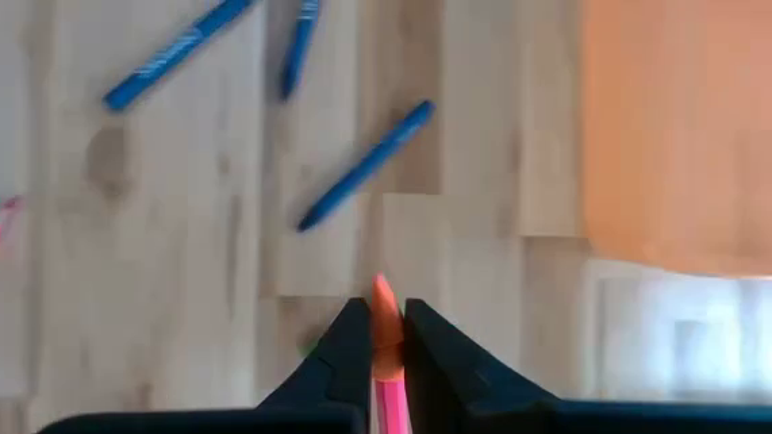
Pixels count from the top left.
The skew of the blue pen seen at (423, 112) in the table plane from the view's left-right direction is 45°.
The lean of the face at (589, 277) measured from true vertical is 90°.
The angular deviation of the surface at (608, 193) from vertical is 90°.
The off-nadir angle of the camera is 17°.
